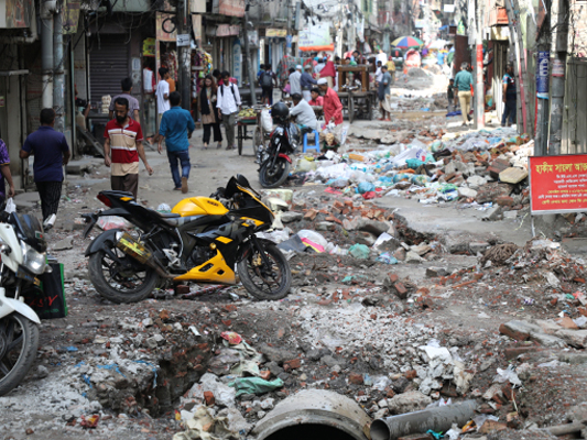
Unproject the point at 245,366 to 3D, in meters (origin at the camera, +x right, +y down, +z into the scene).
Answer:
(-0.38, 1.16, 6.26)

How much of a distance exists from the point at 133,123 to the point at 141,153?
16.0 inches

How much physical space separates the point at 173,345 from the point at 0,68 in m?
9.74

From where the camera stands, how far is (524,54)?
20342 millimetres

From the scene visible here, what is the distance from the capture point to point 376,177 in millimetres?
15563

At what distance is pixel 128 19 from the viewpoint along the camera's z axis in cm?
2022

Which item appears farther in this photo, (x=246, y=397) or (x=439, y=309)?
(x=439, y=309)

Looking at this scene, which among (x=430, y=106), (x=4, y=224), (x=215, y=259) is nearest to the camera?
(x=4, y=224)

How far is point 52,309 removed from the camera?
572cm

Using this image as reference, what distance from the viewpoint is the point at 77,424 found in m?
4.85

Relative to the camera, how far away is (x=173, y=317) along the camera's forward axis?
6.50 m

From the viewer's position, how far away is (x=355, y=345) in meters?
6.53

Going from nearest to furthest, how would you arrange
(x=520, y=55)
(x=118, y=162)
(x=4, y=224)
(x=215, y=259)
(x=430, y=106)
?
(x=4, y=224) → (x=215, y=259) → (x=118, y=162) → (x=520, y=55) → (x=430, y=106)

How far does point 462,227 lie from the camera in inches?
439

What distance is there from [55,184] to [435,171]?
312 inches

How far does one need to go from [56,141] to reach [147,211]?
3096 mm

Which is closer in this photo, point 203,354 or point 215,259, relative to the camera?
point 203,354

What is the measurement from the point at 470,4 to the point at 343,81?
19.5ft

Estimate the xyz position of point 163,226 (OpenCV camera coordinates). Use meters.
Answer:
(-1.18, 0.06, 7.29)

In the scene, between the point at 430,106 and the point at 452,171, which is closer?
the point at 452,171

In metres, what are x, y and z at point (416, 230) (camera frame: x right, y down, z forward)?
(1.73, 0.15, 11.09)

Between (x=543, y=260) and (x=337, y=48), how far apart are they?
1742 inches

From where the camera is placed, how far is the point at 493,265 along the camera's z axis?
8.23m
